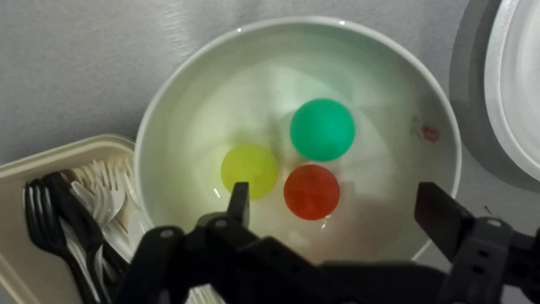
> Before I do anything, I need to know how wide the red ball at (311, 193) is. Tell me briefly.
Edge to edge, the red ball at (311, 193) spans 38 millimetres.
> Pick the nearer of the beige tray and the yellow ball at (249, 166). Answer in a sentence.
Between the beige tray and the yellow ball at (249, 166), the one more in the foreground is the yellow ball.
> Please compute the straight-line distance between the red ball at (311, 193) and the green ball at (322, 129). Answer in a sentence.
The actual distance between the red ball at (311, 193) and the green ball at (322, 129) is close to 43 millimetres.
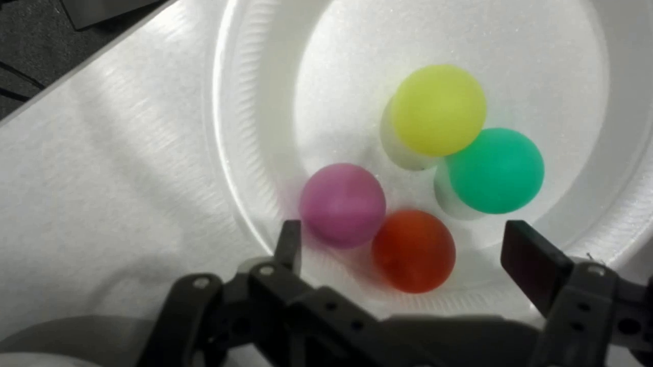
> Before I do anything, I need to know how wide the pink ball at (342, 206) is. Tell me briefly.
Edge to edge, the pink ball at (342, 206) spans 38 millimetres.
> Pick the nearer of the yellow ball at (439, 109) and the white plate. Answer in a sentence.
Between the yellow ball at (439, 109) and the white plate, the one more in the foreground is the yellow ball.
> Please compute the straight-line distance between the pink ball at (342, 206) and the green ball at (497, 170). Answer in a sentence.
The actual distance between the pink ball at (342, 206) and the green ball at (497, 170) is close to 68 millimetres.
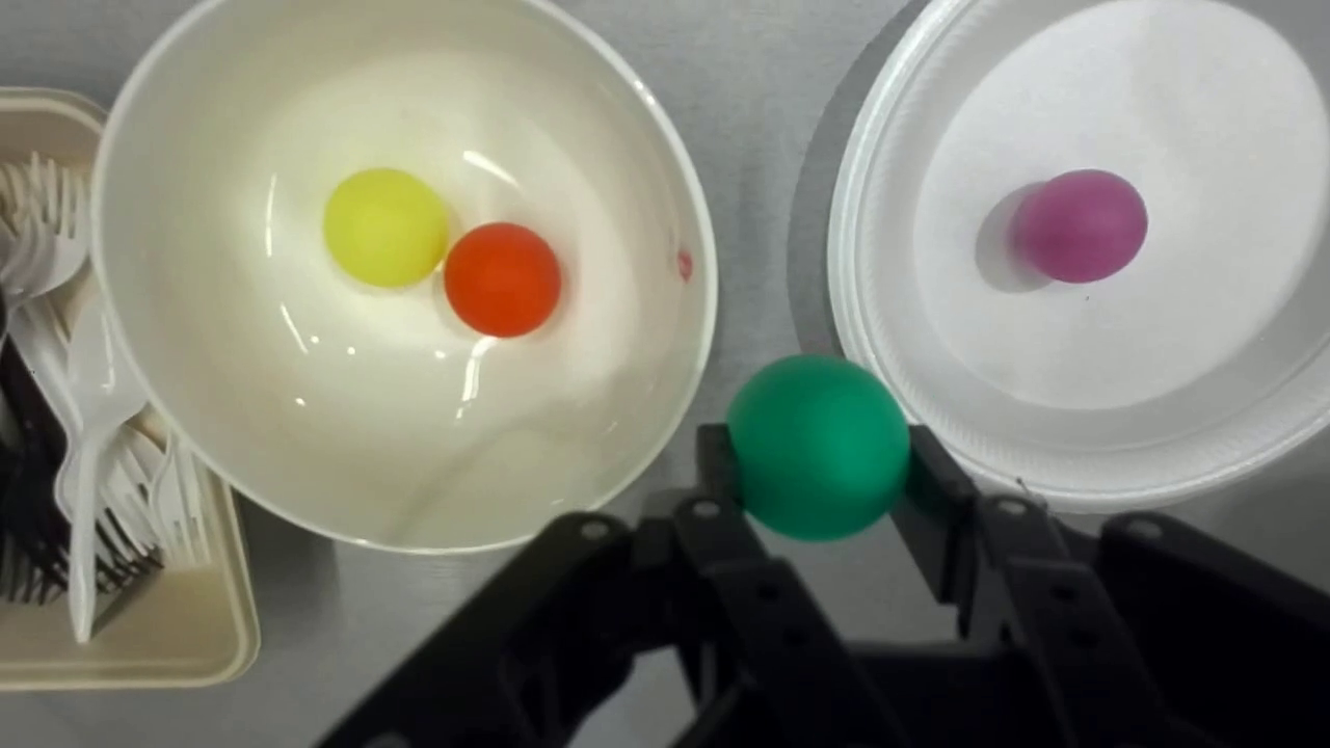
> Pick the nearer of the green ball at (816, 448) and the white plate. Answer in a sentence.
Between the green ball at (816, 448) and the white plate, the one more in the foreground is the green ball.
> Please compute the straight-line distance between the white plate at (966, 416) and the pink-purple ball at (1081, 228). Answer in a sentence.
The actual distance between the white plate and the pink-purple ball at (1081, 228) is close to 86 millimetres.
